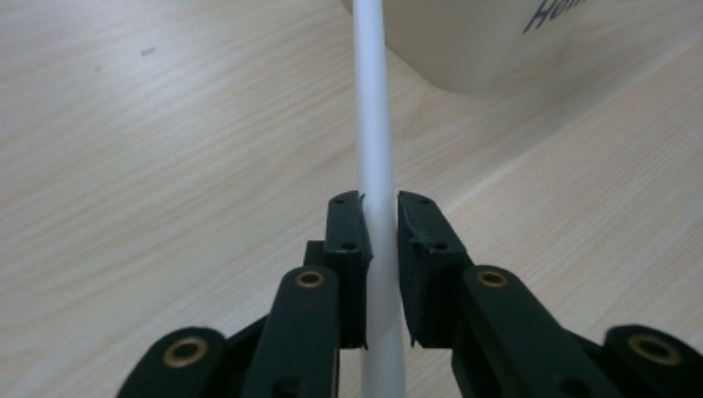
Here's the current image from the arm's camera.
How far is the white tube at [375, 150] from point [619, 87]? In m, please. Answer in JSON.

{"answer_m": 0.229}

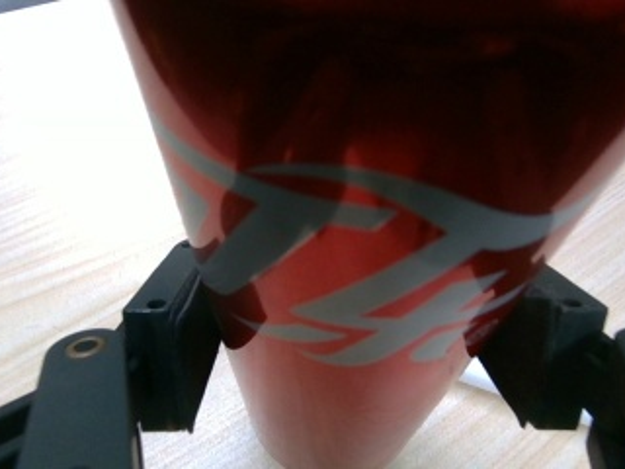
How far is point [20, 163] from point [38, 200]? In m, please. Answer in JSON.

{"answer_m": 0.039}

